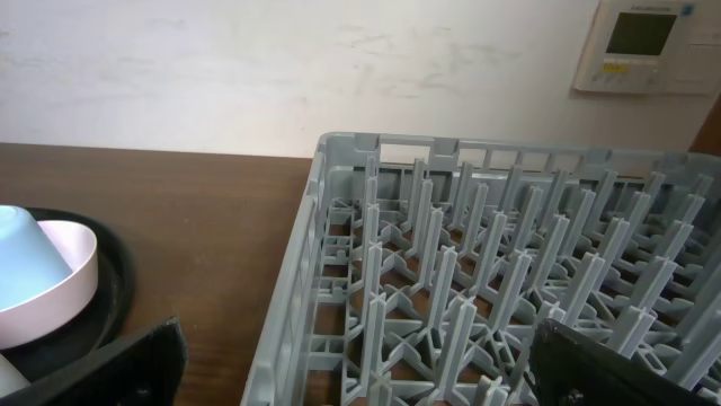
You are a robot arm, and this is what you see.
Let me know the depth of the point at (588, 224). Reply in plain English.
Answer: The camera is separated from the point at (588, 224) by 16.7 inches.
Could you tell me how far apart the point at (59, 116) and the point at (588, 224) really are? Reply in plain English.
Answer: The direct distance between the point at (59, 116) and the point at (588, 224) works out to 31.2 inches.
distance from the point at (83, 51) to the point at (183, 285)? Reply in plain English.
Answer: The point at (183, 285) lies at a distance from the point at (83, 51) of about 17.2 inches.
